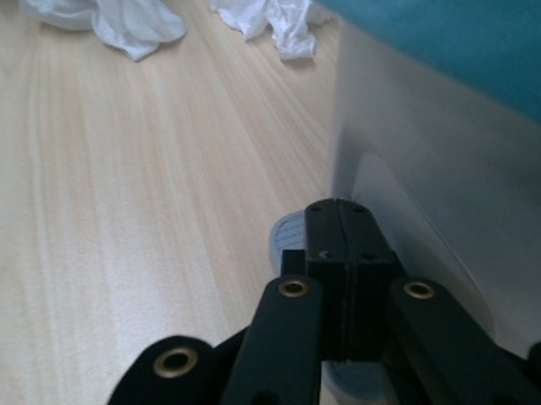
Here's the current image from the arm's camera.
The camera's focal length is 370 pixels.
(1) Does pixel (x=164, y=233) lie beyond 300 millimetres of the camera?
Solution: No
(2) Does pixel (x=36, y=93) lie beyond 100 millimetres of the camera?
Solution: Yes
(3) Does pixel (x=229, y=188) lie beyond 290 millimetres of the camera?
Solution: No
(4) Does pixel (x=24, y=242) lie beyond 80 millimetres of the camera?
Solution: Yes
(5) Does pixel (x=81, y=215) lie beyond 420 millimetres of the camera?
Solution: No
(6) Does pixel (x=213, y=181) lie beyond 100 millimetres of the camera?
Solution: Yes
